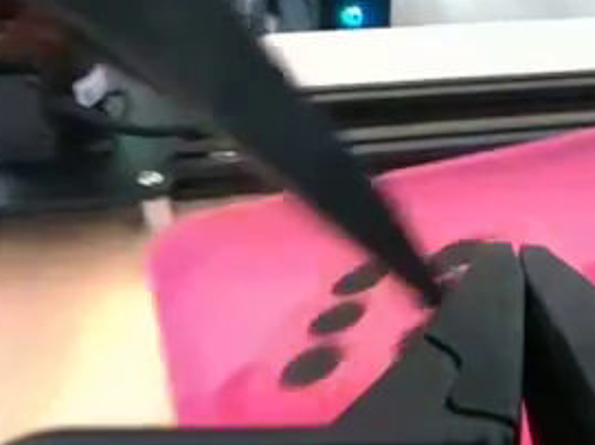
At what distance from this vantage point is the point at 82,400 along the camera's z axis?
0.281m

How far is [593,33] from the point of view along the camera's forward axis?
19.73 inches

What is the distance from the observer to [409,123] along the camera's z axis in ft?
1.282

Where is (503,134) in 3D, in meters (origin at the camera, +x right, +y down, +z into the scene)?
(0.111, -0.047, 0.371)

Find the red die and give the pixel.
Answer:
(332, 334)

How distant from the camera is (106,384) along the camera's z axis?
285 mm

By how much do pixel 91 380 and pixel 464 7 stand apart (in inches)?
95.65

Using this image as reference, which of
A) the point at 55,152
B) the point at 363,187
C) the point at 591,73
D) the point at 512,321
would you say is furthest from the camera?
the point at 591,73

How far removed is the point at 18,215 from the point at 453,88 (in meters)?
0.231

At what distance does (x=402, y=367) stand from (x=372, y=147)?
0.303 meters

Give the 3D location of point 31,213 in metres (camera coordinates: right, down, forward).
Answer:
(-0.112, -0.005, 0.343)

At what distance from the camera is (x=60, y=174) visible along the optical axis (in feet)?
1.157

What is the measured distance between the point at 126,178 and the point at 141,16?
0.863 feet

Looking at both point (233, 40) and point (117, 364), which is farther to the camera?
point (117, 364)

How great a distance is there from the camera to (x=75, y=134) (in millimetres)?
362

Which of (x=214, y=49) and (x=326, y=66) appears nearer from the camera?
(x=214, y=49)

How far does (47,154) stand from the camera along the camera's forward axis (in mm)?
360

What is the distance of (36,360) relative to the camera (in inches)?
11.76
